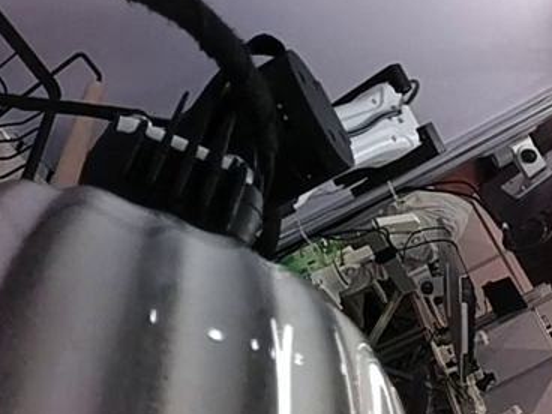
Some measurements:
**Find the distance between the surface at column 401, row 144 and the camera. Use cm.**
44.8

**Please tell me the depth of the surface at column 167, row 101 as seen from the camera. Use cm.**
67.3

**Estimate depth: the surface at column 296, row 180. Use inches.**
8.3

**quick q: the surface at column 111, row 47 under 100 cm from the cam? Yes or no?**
Yes

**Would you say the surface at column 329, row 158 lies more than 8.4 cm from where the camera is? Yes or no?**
Yes

